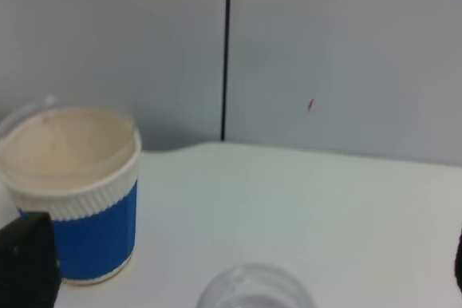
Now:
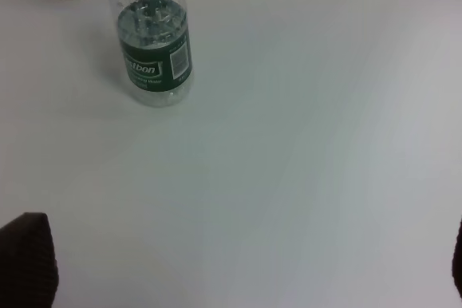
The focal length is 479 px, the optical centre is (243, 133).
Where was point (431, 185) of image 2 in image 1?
out of view
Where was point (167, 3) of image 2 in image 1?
out of view
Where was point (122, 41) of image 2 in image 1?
out of view
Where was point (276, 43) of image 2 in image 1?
out of view
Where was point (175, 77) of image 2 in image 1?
out of view
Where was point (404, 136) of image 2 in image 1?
out of view
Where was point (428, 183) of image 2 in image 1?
out of view
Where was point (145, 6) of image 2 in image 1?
out of view
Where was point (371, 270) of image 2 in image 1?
out of view
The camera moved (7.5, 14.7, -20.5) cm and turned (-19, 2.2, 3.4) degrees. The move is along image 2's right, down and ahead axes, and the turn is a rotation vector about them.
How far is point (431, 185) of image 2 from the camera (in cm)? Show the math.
Same point in image 1: out of view, so can't triangulate
Estimated depth ≈ 40.5 cm
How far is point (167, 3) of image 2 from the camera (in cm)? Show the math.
Same point in image 1: out of view, so can't triangulate
Estimated depth ≈ 36.7 cm
